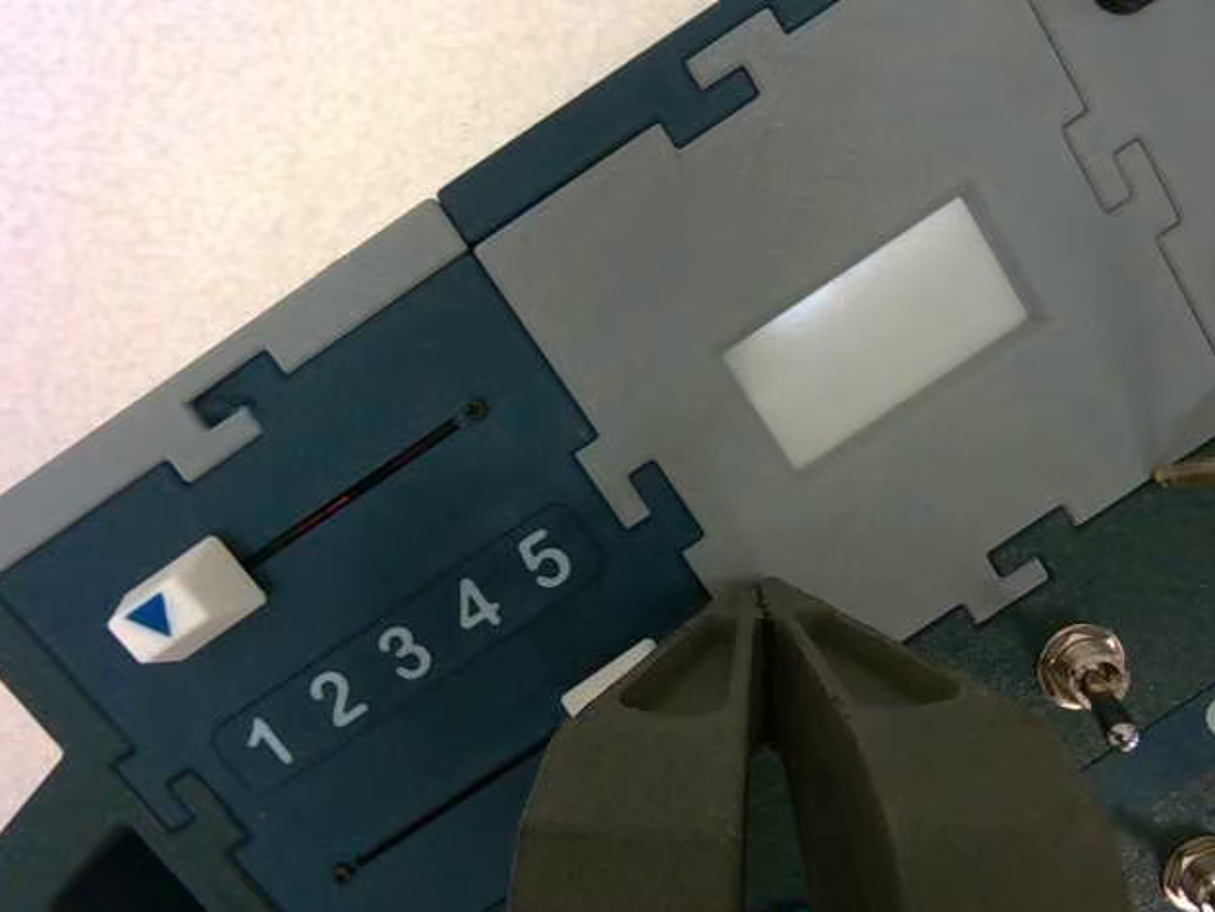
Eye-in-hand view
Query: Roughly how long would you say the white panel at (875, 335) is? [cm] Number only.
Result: 5
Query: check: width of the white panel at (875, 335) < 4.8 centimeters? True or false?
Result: True
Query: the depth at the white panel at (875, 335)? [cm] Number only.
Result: 14
